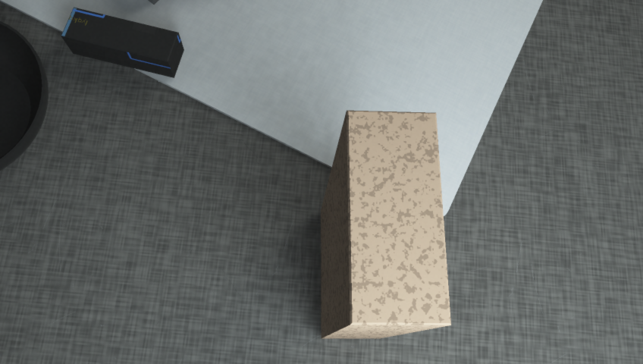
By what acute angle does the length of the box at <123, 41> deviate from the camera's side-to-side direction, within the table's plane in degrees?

13 deg

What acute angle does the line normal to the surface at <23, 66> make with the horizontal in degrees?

48 deg

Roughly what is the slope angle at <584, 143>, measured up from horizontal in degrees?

0 deg

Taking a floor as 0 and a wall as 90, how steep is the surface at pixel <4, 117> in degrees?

0 deg

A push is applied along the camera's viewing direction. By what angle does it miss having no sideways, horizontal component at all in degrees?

18 deg

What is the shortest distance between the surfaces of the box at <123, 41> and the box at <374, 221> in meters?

0.15 metres

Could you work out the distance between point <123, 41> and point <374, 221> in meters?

0.27 metres

